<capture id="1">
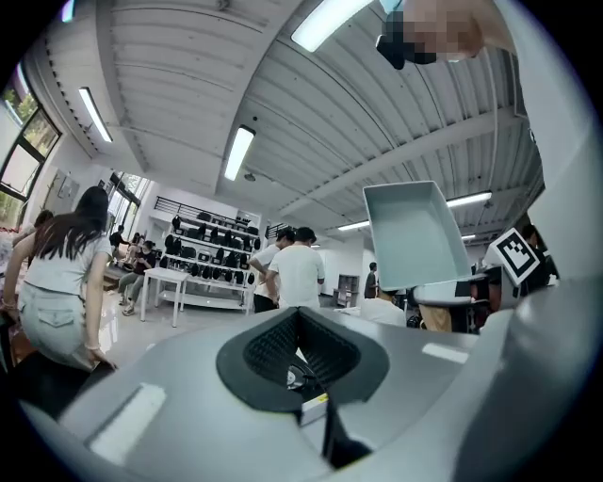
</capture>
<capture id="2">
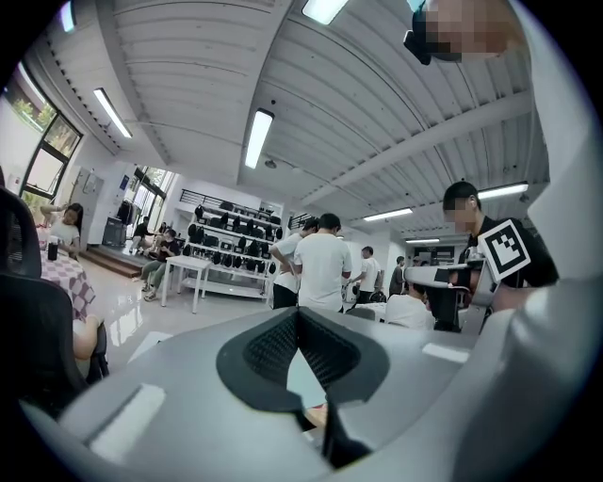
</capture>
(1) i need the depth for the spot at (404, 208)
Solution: about 2.64 meters
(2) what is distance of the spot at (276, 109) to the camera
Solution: about 1.45 meters
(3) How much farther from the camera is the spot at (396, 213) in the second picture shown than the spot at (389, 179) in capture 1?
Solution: 0.56 meters
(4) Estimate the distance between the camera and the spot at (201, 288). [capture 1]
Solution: about 3.79 meters
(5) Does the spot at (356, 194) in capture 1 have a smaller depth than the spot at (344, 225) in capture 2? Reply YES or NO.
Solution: YES
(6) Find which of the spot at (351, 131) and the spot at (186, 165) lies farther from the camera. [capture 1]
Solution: the spot at (186, 165)
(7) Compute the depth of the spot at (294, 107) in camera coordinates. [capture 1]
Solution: about 1.33 meters
